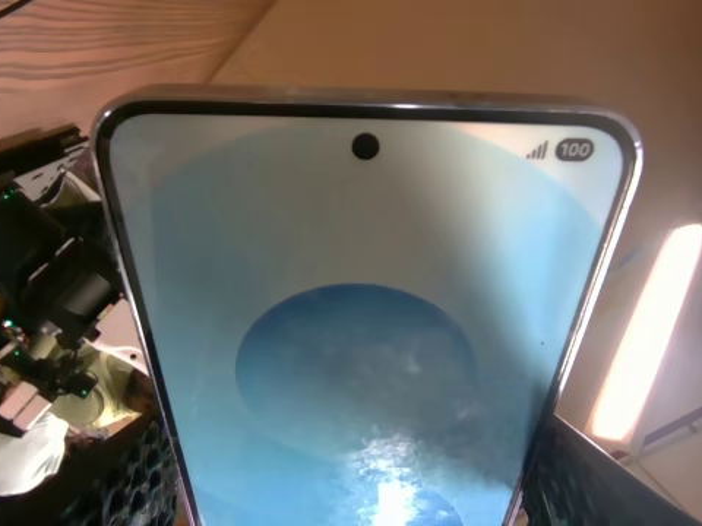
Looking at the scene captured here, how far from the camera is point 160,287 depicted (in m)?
0.076

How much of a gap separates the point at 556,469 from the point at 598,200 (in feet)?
0.156

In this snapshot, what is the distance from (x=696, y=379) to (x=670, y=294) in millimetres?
800

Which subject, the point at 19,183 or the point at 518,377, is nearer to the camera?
the point at 518,377

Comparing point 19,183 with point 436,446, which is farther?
point 19,183

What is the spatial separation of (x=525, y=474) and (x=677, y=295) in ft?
7.501

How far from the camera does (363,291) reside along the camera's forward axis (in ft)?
0.250

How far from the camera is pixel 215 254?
7.3 cm

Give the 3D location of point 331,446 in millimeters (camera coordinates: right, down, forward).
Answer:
(-4, 36, 92)

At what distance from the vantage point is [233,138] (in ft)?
0.215

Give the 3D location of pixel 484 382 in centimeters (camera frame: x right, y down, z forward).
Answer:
(2.4, 2.1, 8.4)

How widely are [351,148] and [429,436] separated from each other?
0.188ft

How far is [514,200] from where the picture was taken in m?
0.068

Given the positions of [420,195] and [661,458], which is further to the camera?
[661,458]

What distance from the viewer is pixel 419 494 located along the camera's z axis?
0.327 ft

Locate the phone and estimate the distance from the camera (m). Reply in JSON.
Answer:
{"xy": [367, 294], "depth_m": 0.076}

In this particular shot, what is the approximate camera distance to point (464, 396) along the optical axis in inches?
3.39

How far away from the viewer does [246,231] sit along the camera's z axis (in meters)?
0.072
